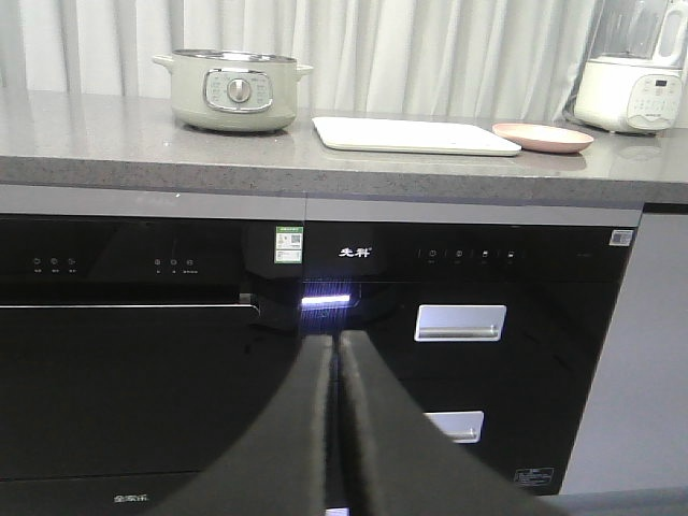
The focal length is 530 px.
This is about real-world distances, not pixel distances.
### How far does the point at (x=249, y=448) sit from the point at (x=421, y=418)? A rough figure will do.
approx 3cm

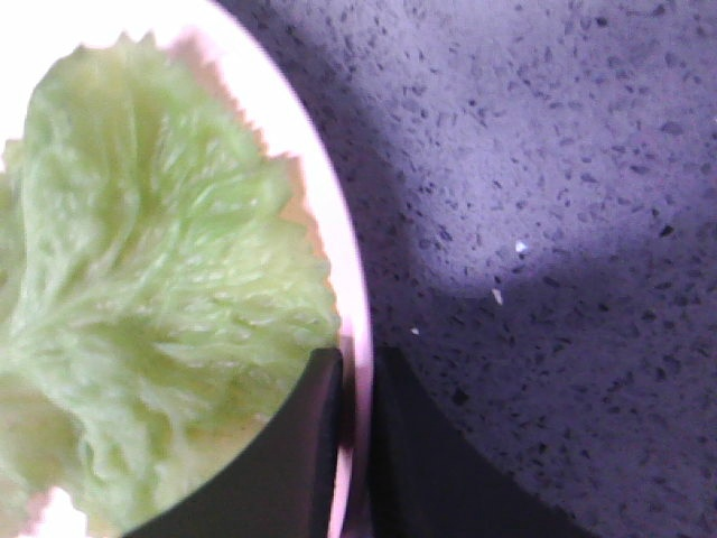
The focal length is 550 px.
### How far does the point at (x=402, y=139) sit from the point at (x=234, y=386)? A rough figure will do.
approx 7cm

